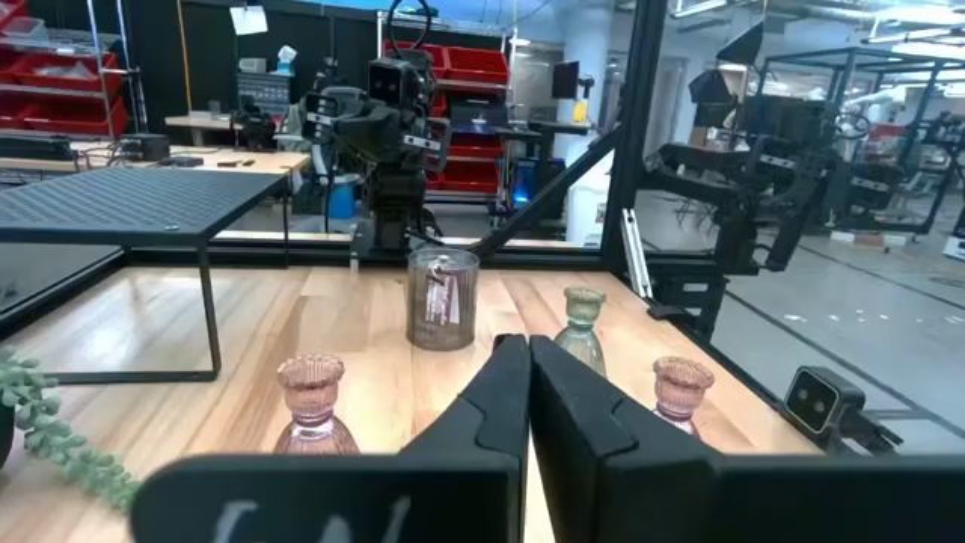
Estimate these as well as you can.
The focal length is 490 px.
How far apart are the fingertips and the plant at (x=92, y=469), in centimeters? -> 34.6 centimeters
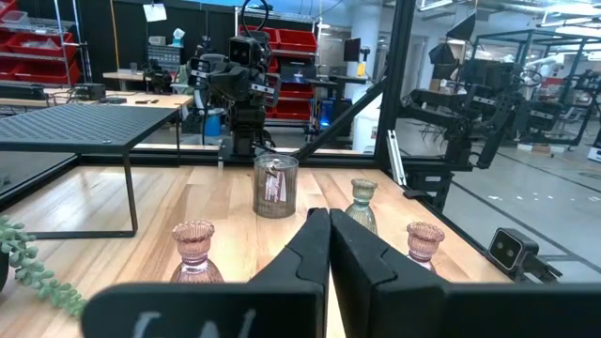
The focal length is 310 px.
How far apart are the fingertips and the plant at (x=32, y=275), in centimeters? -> 35.9 centimeters
